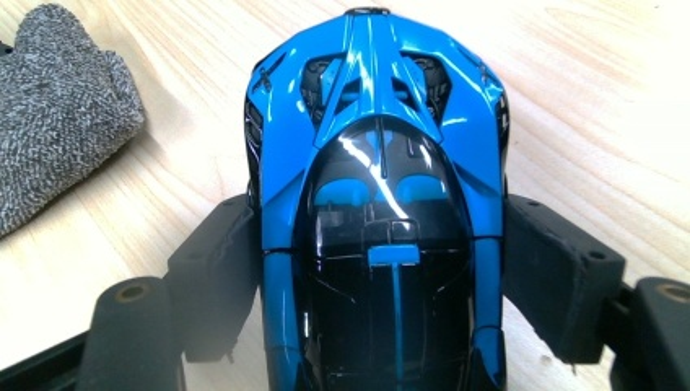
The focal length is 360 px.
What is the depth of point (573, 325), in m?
0.07
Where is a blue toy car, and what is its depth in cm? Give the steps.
Pixel: (376, 121)
Opposite edges: (251, 198), (502, 198)
Size in the image = 502 - 251 = 251 px
True size: about 5.9 cm
Distance = focal length * true size / size in the image = 360 * 5.9 / 251 = 8.5 cm
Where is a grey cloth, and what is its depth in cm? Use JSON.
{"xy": [70, 101], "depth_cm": 14.6}
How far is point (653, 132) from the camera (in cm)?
14.9
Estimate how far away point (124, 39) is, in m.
0.20
